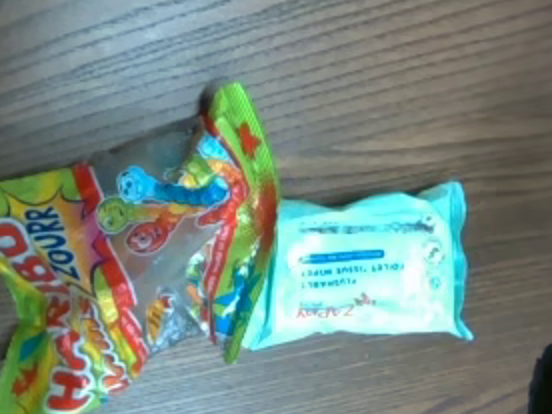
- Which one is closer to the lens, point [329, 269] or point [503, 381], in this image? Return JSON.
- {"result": "point [329, 269]"}
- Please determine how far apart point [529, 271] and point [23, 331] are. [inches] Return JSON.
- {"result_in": 11.7}
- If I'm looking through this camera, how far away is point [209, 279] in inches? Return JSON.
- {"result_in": 12.7}
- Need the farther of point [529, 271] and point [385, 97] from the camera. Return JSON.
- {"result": "point [529, 271]"}
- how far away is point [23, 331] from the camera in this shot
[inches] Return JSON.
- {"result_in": 12.3}
